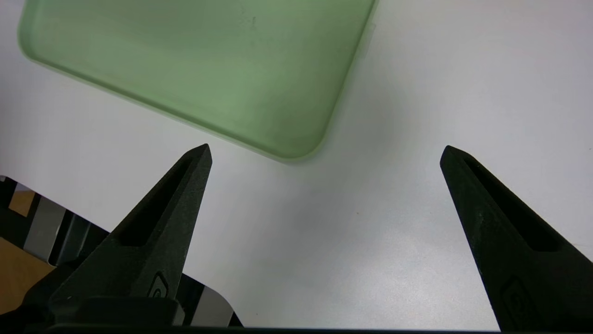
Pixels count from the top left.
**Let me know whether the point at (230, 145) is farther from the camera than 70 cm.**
No.

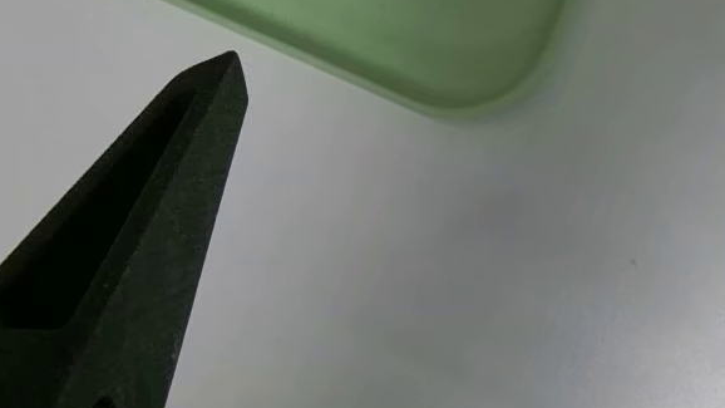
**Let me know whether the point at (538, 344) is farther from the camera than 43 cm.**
No.

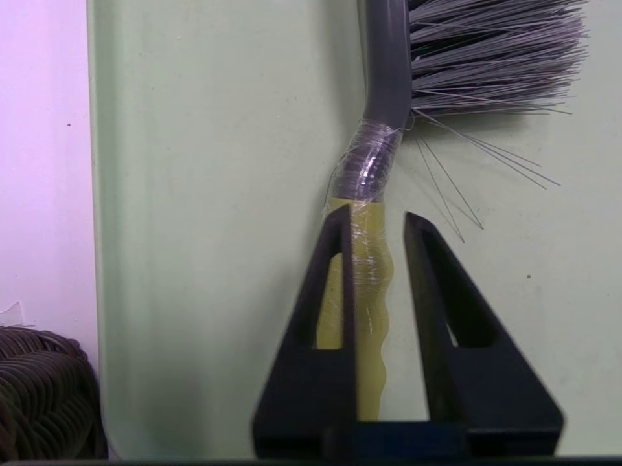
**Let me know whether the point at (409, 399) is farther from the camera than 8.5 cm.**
Yes.

